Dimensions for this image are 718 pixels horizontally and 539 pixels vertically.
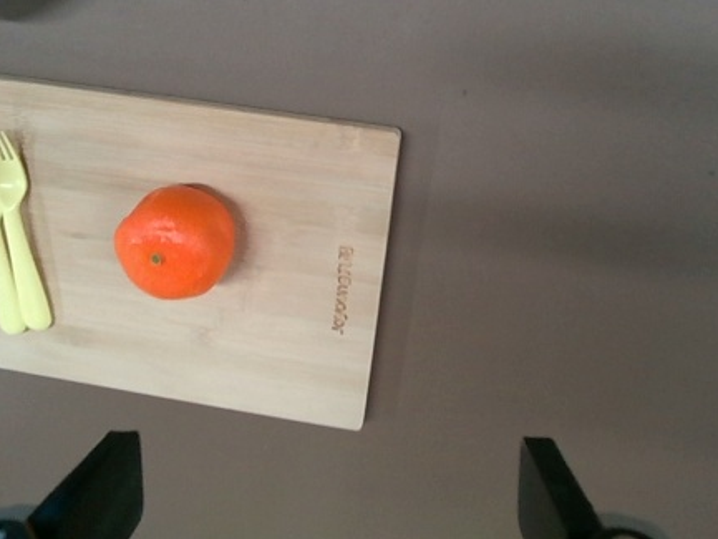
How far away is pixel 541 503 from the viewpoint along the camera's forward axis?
0.438 ft

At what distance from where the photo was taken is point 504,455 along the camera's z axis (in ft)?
1.710

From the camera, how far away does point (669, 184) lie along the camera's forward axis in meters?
0.412

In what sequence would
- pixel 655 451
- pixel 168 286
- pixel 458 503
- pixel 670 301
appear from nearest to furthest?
pixel 168 286
pixel 670 301
pixel 655 451
pixel 458 503

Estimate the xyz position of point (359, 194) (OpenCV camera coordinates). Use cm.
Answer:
(0.0, -5.0, 42.9)

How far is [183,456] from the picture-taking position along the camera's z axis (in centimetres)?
56.7

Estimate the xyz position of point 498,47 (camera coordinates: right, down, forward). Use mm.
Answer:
(87, -138, 390)

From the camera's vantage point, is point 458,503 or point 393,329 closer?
point 393,329

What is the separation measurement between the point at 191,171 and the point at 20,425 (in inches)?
12.08

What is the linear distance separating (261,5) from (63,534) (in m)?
0.352

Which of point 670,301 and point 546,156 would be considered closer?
point 546,156

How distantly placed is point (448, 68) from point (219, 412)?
1.081 feet

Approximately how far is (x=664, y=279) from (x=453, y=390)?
0.174m

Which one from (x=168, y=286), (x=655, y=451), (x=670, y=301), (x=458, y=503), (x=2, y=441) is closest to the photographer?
(x=168, y=286)

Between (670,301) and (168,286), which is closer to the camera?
(168,286)

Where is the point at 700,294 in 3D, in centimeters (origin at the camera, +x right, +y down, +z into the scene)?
(23.7, 1.7, 44.2)

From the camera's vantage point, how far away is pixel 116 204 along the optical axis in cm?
45.7

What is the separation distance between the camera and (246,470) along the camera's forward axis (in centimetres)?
56.3

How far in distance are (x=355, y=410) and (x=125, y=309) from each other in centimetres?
19.3

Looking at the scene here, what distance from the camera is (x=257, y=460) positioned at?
1.828 ft

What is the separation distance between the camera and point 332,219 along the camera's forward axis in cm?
44.0

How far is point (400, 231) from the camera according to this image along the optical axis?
0.451 meters

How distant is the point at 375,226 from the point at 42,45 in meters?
0.256
